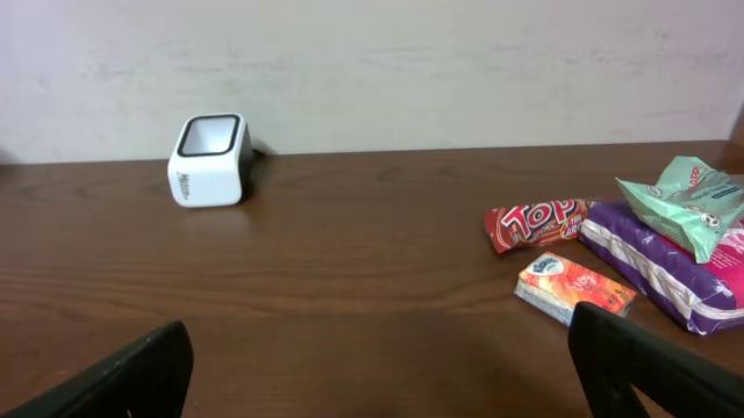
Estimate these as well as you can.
What does the orange-red chocolate snack wrapper near (523, 225) measure lengthwise in centimeters? Digits only.
10.1
How far off is the small orange packet near (556, 283) from whoever took this picture in centimeters? Digits only.
29.8
